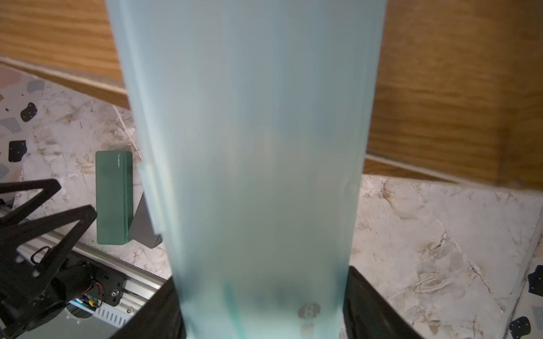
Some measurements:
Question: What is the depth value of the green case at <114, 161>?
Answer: Looks like 42.0 cm.

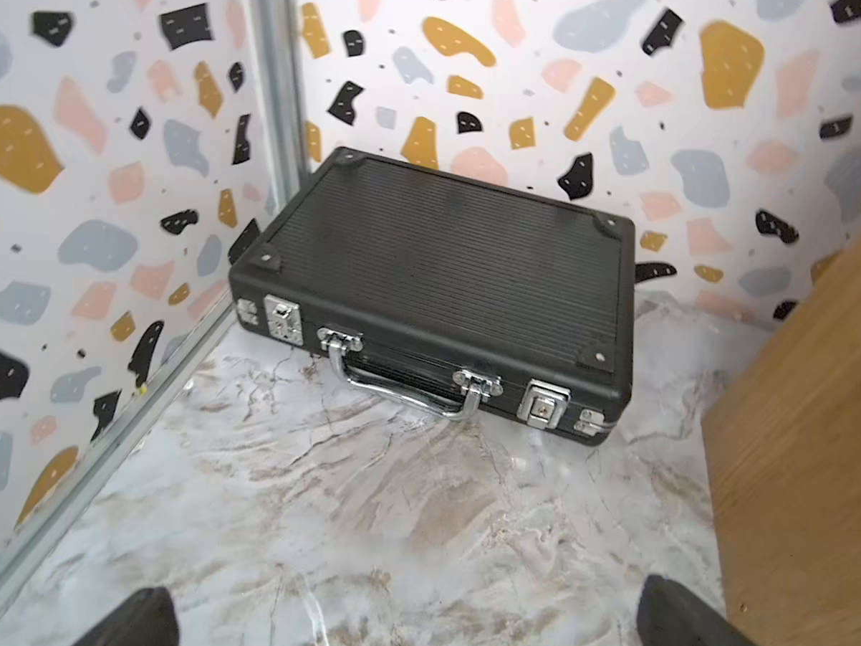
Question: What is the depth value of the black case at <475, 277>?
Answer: Looks like 37.2 cm.

